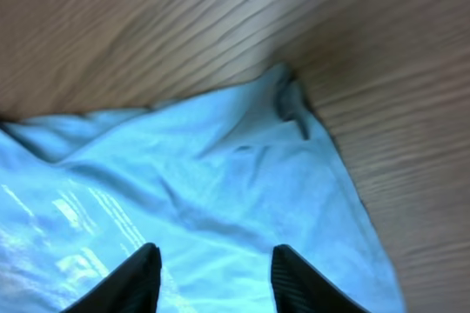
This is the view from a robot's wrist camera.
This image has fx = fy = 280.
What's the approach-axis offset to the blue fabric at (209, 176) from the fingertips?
Approx. 16.5 centimetres.
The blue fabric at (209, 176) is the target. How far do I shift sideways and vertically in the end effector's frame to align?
Shift 0.7 centimetres to the left and 6.0 centimetres down.
